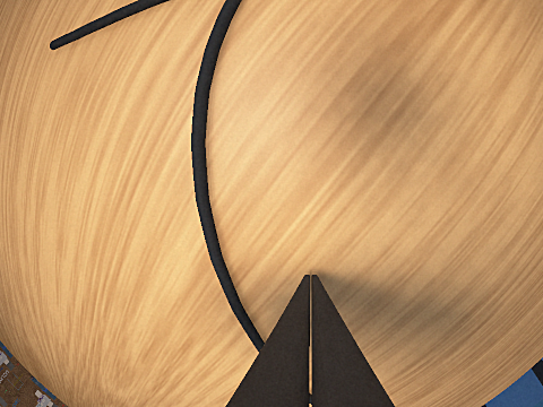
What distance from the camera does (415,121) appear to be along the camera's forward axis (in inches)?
3.55

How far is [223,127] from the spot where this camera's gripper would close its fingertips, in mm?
79

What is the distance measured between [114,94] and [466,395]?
0.355m

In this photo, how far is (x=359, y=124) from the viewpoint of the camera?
0.095m

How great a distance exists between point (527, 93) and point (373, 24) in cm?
8.6

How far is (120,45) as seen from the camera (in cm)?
9.6

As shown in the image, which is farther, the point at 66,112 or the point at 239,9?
the point at 66,112

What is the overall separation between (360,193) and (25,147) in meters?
0.218

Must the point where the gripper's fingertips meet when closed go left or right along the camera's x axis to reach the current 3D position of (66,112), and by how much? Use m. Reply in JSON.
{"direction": "left", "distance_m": 0.138}

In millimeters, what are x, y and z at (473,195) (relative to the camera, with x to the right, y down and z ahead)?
(93, -4, 95)

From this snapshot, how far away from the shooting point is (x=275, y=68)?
9.2 cm

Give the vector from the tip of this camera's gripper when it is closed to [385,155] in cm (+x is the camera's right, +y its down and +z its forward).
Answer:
(2.8, -5.6, -2.1)

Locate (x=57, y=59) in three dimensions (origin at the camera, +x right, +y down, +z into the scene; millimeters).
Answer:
(-132, -83, 101)

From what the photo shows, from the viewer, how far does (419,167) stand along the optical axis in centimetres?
9.6

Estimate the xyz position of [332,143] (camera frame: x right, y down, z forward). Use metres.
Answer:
(0.024, -0.024, 0.099)

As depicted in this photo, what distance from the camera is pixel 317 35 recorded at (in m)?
0.085

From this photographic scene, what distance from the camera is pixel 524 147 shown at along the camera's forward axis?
0.269 ft

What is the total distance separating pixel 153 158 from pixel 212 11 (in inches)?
2.76

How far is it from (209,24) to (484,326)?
234 millimetres

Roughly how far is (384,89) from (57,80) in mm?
176

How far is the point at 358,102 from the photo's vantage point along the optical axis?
0.301ft

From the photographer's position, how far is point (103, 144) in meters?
0.113
